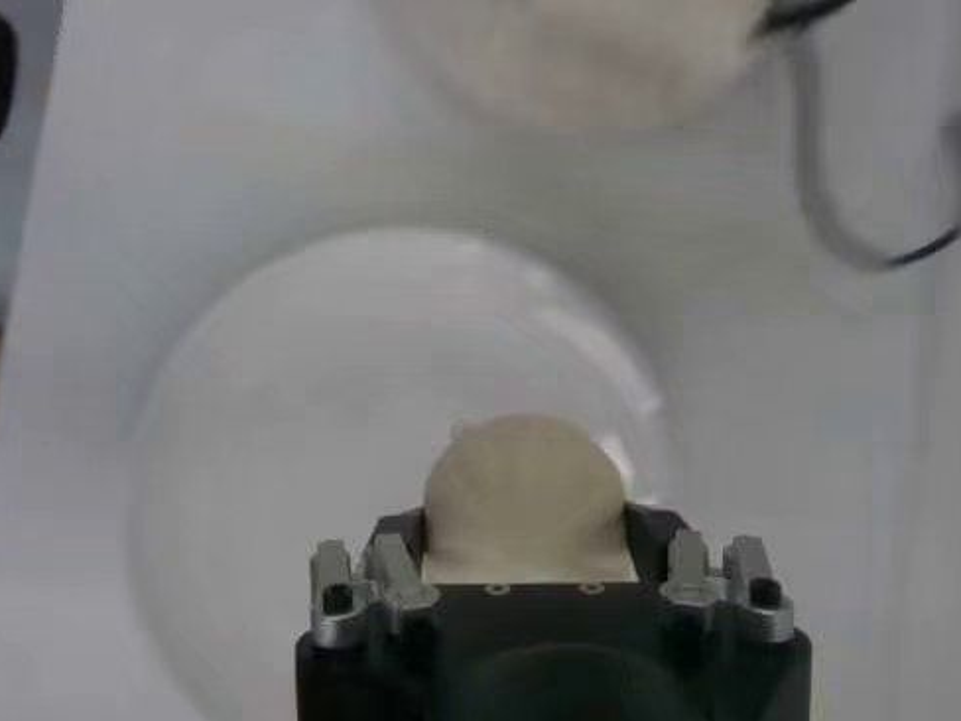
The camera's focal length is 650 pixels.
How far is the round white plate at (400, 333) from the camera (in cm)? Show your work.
True size ≈ 30.3 cm
Edges: (132, 583), (592, 302)
Size in the image = sqrt((592 - 132)^2 + (583 - 302)^2) = 539 px
Depth = focal length * true size / size in the image = 650 * 30.3 / 539 = 36.5 cm
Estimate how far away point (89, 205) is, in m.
0.355
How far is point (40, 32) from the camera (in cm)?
79.3
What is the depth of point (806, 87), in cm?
46.0
